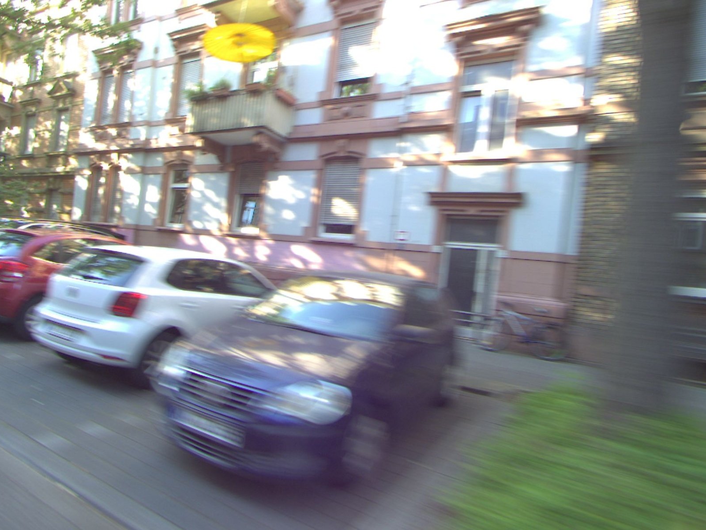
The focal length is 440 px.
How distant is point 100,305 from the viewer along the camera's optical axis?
4.22 metres

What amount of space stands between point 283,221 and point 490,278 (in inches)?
233

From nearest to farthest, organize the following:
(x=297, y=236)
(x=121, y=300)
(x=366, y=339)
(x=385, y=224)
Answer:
1. (x=366, y=339)
2. (x=121, y=300)
3. (x=385, y=224)
4. (x=297, y=236)

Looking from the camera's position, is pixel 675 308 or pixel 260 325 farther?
pixel 260 325

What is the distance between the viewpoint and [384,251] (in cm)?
1101

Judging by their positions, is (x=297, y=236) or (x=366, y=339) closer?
(x=366, y=339)

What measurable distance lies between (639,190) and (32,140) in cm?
2466

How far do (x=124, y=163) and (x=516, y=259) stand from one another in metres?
14.1

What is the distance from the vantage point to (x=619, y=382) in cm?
252

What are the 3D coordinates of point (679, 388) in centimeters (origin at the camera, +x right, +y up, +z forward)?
(178, -65, 246)

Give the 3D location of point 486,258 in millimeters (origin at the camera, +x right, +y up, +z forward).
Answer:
(2971, 144, 9922)

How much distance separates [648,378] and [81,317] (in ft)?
15.6

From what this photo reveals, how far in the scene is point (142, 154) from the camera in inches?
614

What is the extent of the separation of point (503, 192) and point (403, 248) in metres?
2.51

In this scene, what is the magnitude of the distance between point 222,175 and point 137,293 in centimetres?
1019

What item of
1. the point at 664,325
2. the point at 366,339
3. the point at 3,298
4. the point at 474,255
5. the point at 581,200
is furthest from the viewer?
the point at 474,255

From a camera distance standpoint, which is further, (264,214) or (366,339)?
(264,214)

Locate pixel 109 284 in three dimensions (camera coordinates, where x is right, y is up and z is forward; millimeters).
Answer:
(-2465, -188, 4280)

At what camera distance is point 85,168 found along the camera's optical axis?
1710 centimetres

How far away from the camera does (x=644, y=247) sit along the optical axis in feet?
8.38

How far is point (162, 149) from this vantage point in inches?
595

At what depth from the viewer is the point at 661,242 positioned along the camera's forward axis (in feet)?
8.26

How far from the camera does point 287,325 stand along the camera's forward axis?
11.8 ft
